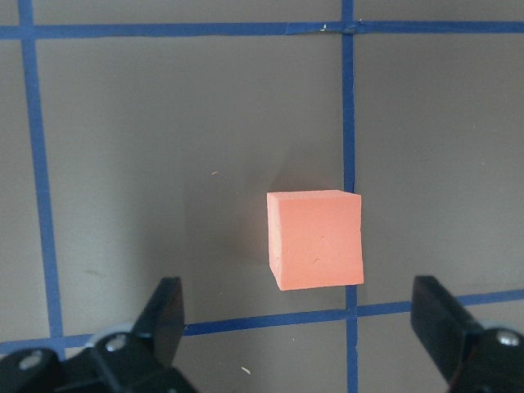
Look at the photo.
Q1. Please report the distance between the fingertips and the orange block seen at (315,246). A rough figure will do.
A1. The orange block seen at (315,246) lies roughly 10 centimetres from the fingertips.

